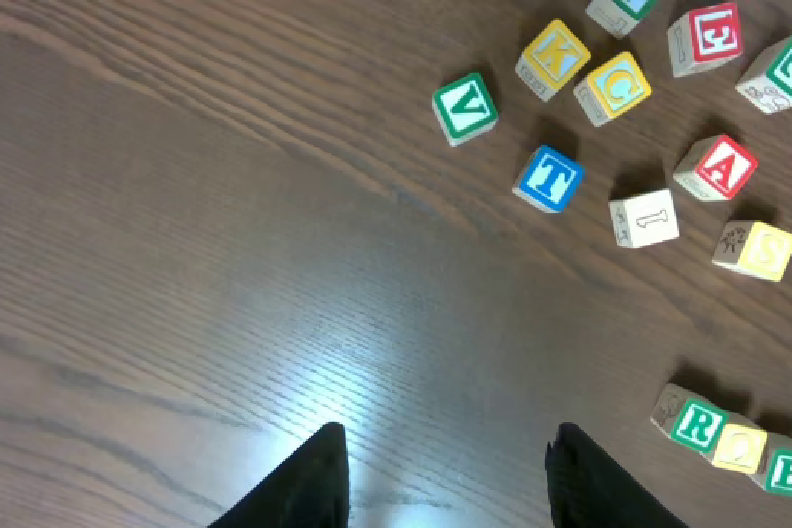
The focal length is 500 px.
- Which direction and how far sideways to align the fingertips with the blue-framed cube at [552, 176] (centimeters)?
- Right by 6.3 cm.
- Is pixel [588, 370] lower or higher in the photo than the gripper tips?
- Higher.
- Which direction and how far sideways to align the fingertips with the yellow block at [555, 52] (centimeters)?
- Right by 6.4 cm.
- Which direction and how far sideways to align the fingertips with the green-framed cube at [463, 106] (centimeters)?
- Right by 1.1 cm.
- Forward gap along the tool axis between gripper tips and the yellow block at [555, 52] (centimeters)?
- 24.3 cm.
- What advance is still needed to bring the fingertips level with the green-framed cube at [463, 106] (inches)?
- 9.1 in.
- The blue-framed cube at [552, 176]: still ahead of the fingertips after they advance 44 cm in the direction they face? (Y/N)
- N.
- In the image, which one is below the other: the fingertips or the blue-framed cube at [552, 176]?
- The fingertips.
